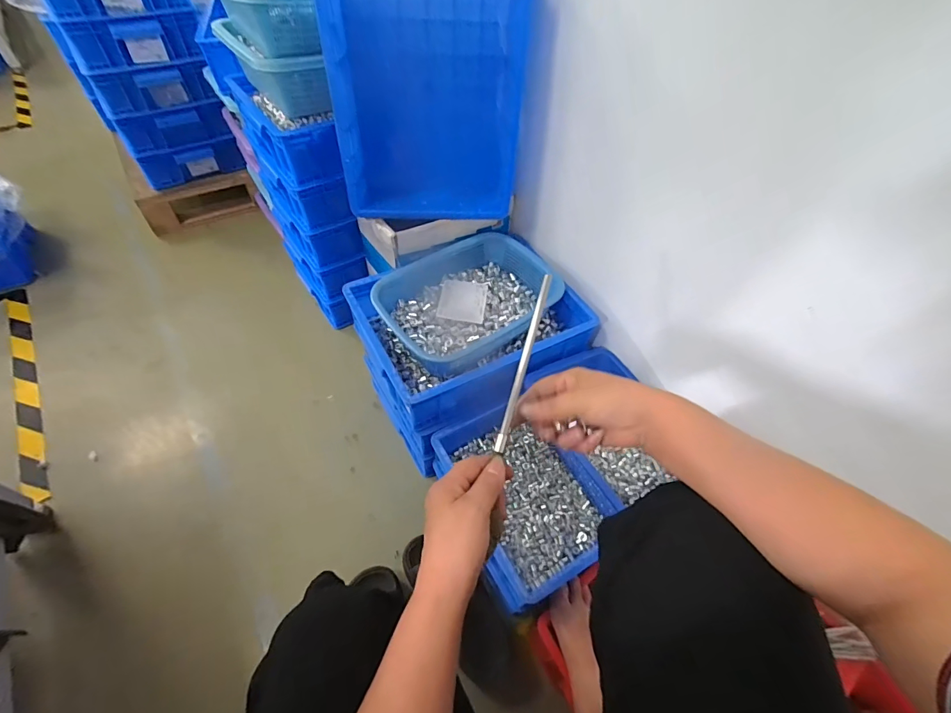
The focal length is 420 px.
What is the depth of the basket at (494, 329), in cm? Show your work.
Opposite edges: (402, 344), (528, 247)
Real size ≈ 31.9 cm
Size in the image = √((528 − 402)² + (344 − 247)²) = 159 px
Depth = focal length × real size ÷ size in the image = 420 × 31.9 ÷ 159 = 84.3 cm
